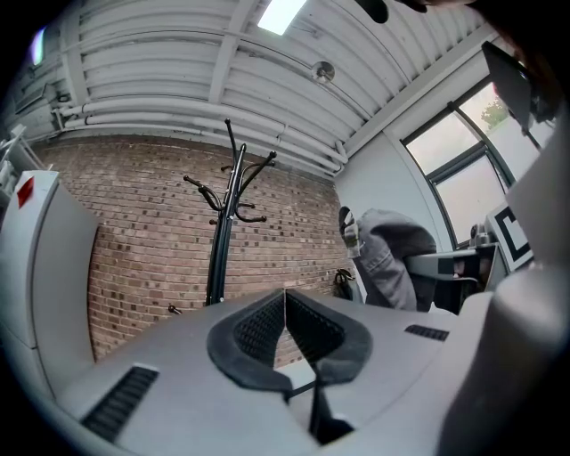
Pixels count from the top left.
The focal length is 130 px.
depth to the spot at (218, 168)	116.9 cm.
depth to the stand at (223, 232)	36.4 cm.
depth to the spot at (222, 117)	111.5 cm.
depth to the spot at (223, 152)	126.0 cm.
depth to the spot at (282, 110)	129.2 cm.
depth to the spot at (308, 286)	123.4 cm.
